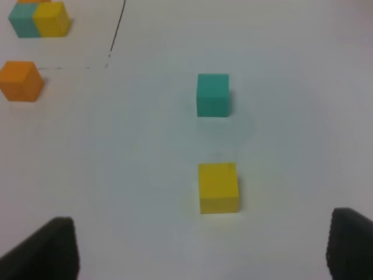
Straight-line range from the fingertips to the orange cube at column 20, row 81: 41.5 cm.
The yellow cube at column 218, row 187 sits 23.8 cm from the gripper's fingertips.
